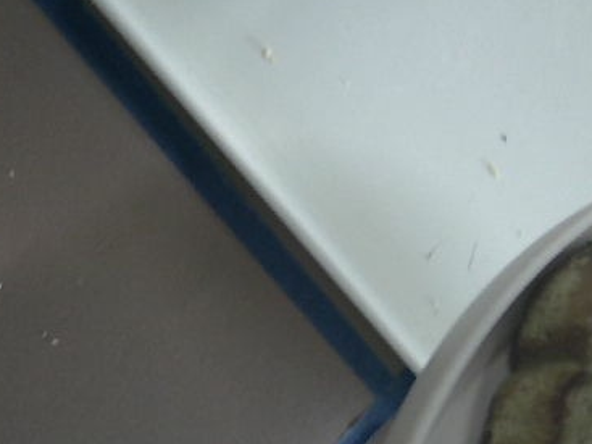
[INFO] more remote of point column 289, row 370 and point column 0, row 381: Point column 289, row 370
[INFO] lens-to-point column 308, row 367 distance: 25 cm
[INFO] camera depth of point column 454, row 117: 26 cm
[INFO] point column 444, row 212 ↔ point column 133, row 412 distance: 12 cm
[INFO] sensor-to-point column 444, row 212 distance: 26 cm
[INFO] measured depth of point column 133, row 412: 22 cm
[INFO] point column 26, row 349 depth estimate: 21 cm
